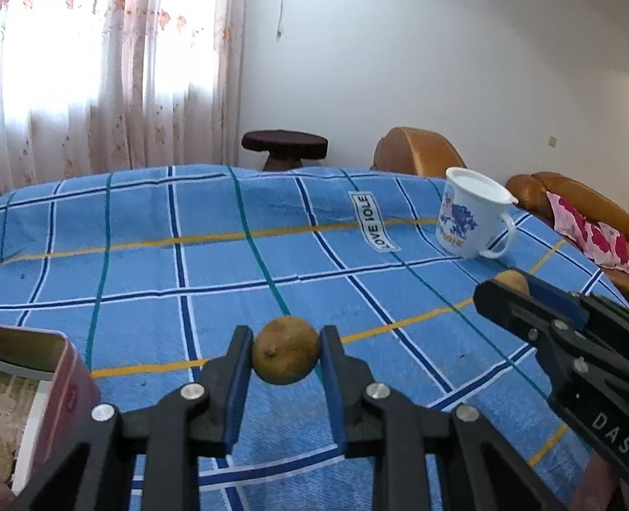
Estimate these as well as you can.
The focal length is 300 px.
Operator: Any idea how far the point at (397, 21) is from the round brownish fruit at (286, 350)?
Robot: That's roughly 2.59 m.
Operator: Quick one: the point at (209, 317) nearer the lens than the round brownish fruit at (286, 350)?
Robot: no
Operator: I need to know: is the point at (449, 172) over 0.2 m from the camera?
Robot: yes
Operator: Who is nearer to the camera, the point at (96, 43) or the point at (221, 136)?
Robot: The point at (96, 43) is closest.
